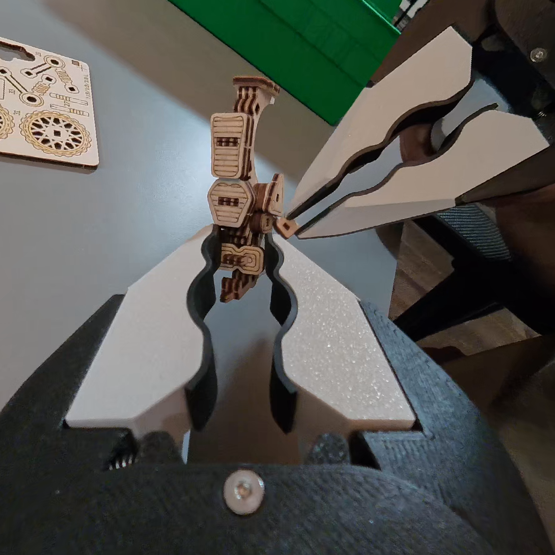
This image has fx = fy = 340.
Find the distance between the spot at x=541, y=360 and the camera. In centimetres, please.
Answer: 26.7 centimetres
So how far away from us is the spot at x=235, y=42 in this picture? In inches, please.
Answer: 12.8 inches
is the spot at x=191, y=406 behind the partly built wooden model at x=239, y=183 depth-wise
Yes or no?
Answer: no
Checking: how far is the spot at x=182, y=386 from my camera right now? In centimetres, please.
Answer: 6.9 centimetres
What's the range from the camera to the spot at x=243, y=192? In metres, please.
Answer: 0.126 metres
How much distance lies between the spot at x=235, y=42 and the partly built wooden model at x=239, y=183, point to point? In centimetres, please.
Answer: 28.5 centimetres
